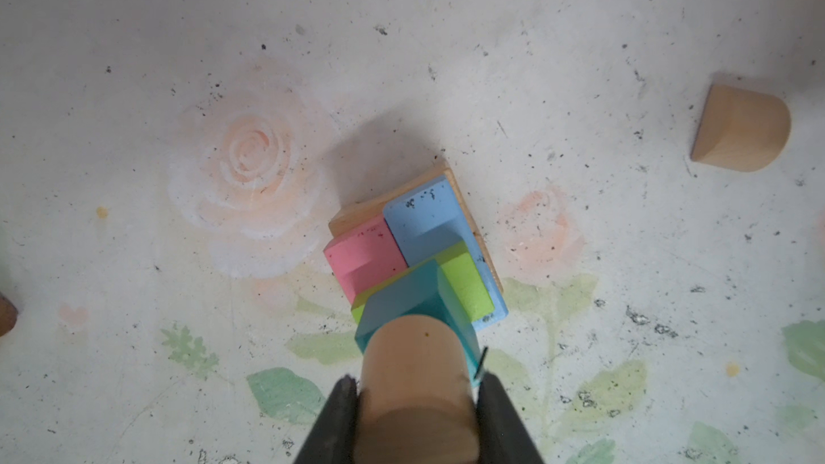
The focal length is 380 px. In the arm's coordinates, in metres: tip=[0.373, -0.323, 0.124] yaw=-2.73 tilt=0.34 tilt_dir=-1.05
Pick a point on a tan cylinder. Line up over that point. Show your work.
Tan cylinder: pixel (418, 404)
Where the gripper would land: (414, 404)
Error right in the picture ≈ 0.001 m
Error up in the picture ≈ 0.009 m
Picture right, in the arm's axes = (cos(yaw), sin(yaw)) = (cos(-2.73), sin(-2.73)) = (-0.916, -0.400)
Picture up, in the arm's axes = (-sin(yaw), cos(yaw)) = (0.400, -0.916)
Move = error right × picture right + error up × picture up = 0.001 × (-0.916, -0.400) + 0.009 × (0.400, -0.916) = (0.003, -0.009) m
Goal = tip + move = (0.373, -0.323) + (0.003, -0.009) = (0.376, -0.332) m
Distance to move = √(0.003² + (-0.009)²) = 0.009 m
Lined up before moving (within 0.02 m)? 0.009 < 0.02, so yes
